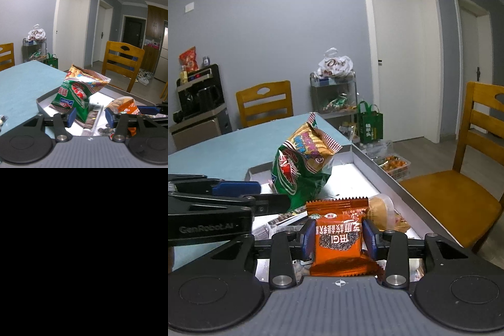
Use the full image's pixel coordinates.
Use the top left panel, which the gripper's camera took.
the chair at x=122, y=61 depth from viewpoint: 102 cm
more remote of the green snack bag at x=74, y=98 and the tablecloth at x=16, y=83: the tablecloth
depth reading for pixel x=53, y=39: 185 cm
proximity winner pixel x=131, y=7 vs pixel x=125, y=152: pixel x=125, y=152
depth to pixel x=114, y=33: 378 cm
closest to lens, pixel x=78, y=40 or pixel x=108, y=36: pixel x=78, y=40
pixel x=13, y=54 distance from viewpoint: 113 cm
